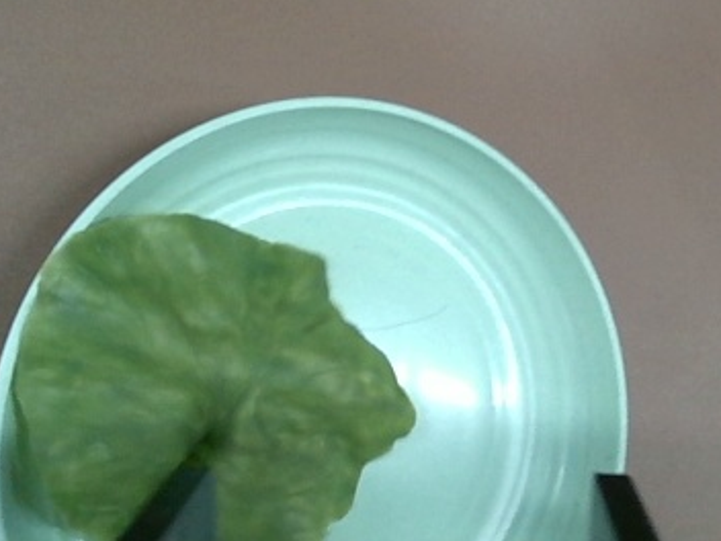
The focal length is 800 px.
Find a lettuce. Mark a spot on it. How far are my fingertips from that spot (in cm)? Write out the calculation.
Where the fingertips would meet: at (403, 524), depth ≈ 16.4 cm
Lettuce: at (181, 339), depth ≈ 21.2 cm
Ahead = object depth - fingertip depth = 21.2 - 16.4 = 4.8 cm
Right of the fingertips ≈ -6.3 cm
Down from the fingertips ≈ -3.1 cm
Distance = sqrt(ahead^2 + right^2 + down^2) = sqrt(4.8^2 + (-6.3)^2 + (-3.1)^2) = 8.5 cm
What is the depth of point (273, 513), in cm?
22.0
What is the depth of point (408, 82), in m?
0.286
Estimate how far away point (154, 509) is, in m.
0.136
